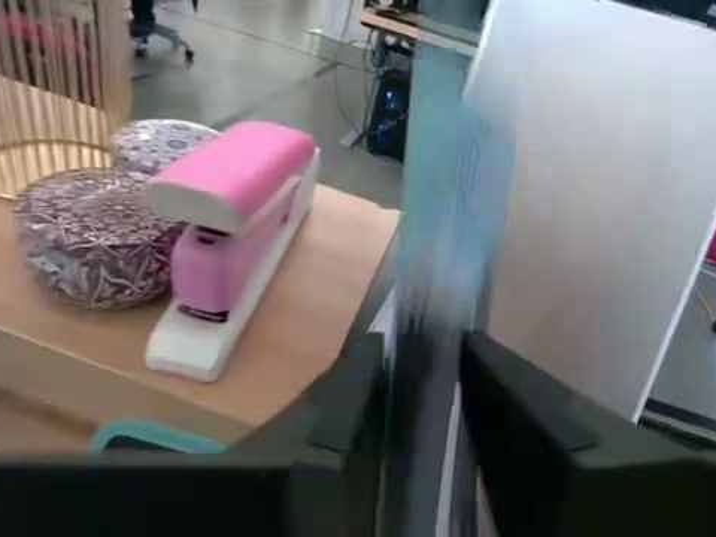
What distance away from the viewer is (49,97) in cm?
24.2

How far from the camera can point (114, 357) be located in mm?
185

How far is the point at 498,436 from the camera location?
3.13 inches

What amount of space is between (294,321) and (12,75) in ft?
0.57

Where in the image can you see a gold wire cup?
(29, 82)

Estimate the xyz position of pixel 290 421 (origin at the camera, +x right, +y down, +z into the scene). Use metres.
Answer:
(-0.009, 0.020, 0.064)

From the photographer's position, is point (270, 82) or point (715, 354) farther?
point (270, 82)

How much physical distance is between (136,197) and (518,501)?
0.19 metres

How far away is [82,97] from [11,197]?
61 mm

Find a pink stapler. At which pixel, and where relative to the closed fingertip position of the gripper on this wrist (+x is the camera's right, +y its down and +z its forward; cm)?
(230, 224), offset (-5.7, -3.2, 4.9)

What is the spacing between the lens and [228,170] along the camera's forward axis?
0.17m

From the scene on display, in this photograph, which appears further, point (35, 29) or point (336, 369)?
point (35, 29)

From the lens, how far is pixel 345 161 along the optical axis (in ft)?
9.11

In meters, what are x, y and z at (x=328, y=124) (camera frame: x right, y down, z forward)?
(-0.184, -0.935, 3.158)

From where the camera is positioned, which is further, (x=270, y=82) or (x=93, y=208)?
(x=270, y=82)

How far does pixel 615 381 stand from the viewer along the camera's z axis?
0.18 meters

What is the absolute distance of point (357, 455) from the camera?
62mm

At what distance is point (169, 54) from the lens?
3496mm

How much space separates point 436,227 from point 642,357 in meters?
0.12
